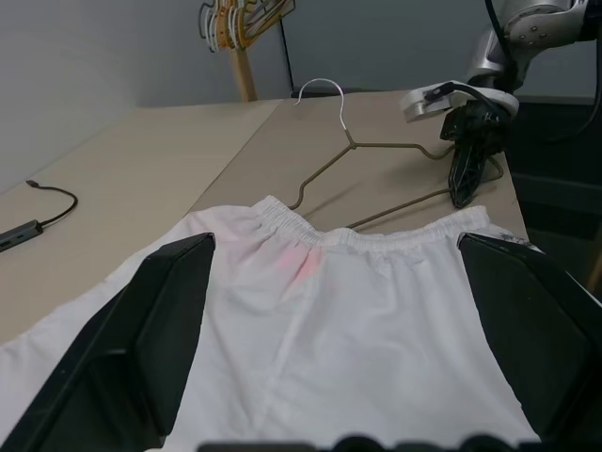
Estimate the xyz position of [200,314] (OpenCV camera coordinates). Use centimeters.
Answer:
(-2.5, 2.2, 9.3)

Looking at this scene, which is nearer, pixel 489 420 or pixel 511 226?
pixel 489 420

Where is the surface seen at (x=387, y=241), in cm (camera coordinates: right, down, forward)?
(8.1, 1.4, 34.6)

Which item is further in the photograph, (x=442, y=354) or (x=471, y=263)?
(x=442, y=354)

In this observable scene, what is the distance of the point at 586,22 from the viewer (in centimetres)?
34.2

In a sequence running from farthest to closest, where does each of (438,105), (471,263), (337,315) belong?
(438,105) → (337,315) → (471,263)

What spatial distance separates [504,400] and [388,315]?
0.092 m

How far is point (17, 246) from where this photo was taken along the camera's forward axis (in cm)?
46.2

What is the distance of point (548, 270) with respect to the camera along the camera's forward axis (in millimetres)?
74

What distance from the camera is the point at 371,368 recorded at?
0.255 meters

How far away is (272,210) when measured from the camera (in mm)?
389

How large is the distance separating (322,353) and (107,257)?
0.278 m

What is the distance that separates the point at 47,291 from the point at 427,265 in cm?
37.8

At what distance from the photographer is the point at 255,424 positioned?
0.756ft

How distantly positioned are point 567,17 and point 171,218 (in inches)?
18.19

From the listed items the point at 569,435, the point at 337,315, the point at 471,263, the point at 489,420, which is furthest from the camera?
the point at 337,315

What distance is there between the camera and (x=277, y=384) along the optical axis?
0.824 ft

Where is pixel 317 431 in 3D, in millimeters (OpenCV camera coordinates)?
(11, 126, 226)

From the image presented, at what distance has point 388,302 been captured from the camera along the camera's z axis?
294mm

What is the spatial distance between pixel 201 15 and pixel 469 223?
0.560 m

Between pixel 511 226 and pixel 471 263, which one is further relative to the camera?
pixel 511 226

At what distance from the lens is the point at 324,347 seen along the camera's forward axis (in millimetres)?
270

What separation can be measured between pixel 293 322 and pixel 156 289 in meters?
0.229
